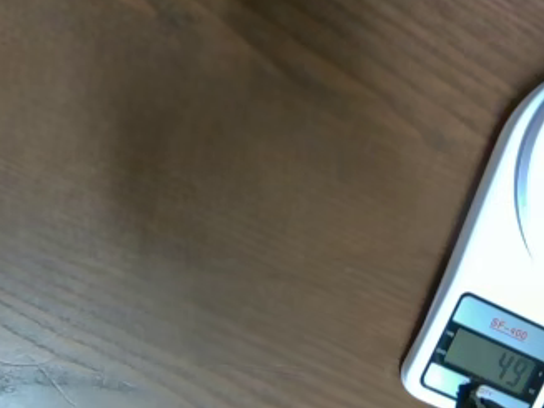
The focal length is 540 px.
(1) The point at [348, 185] is less than 55 cm from camera, true?
Solution: Yes.
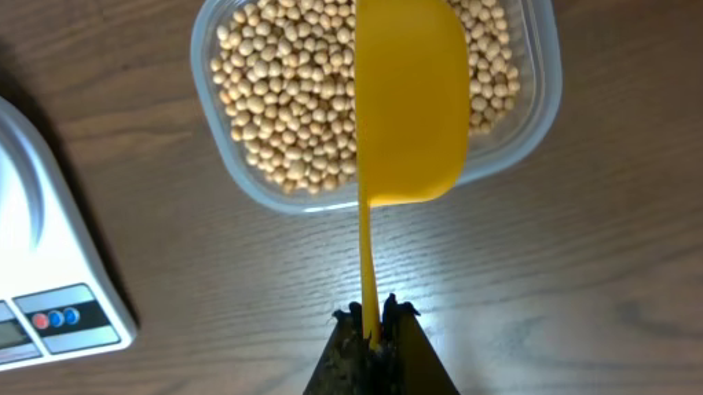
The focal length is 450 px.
(2) The point at [25, 259] is less than 10 cm from camera, true?
Solution: No.
